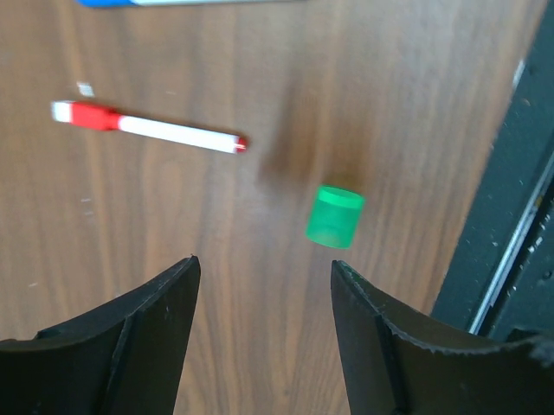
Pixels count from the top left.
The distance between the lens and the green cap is 7.2 inches.
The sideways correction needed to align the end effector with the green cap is 1.4 inches to the right.
